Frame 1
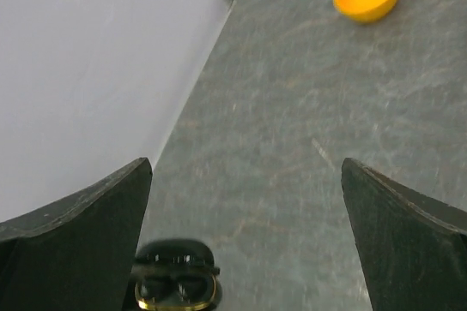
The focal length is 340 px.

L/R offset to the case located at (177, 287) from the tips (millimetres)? 43 mm left
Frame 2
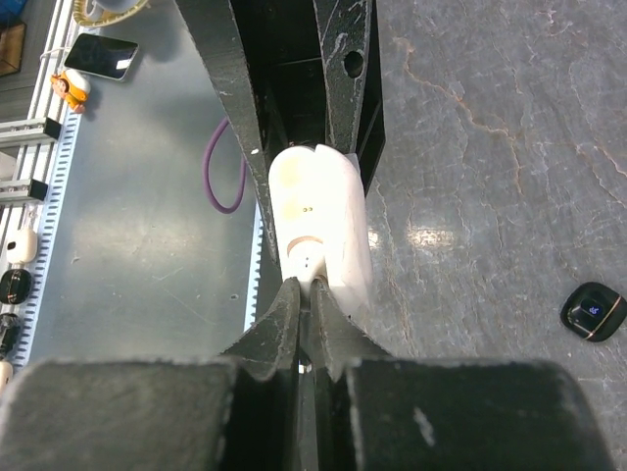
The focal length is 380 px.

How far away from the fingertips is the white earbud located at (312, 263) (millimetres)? About 11 mm
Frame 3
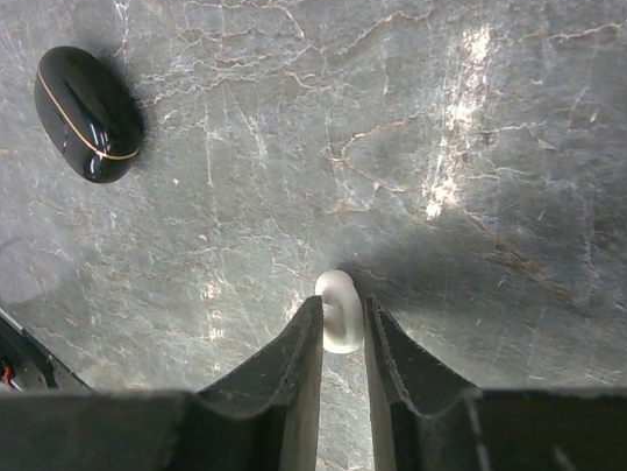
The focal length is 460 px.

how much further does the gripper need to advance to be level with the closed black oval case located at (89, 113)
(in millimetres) About 74 mm
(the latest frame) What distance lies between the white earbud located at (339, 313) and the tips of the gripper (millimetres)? About 5 mm
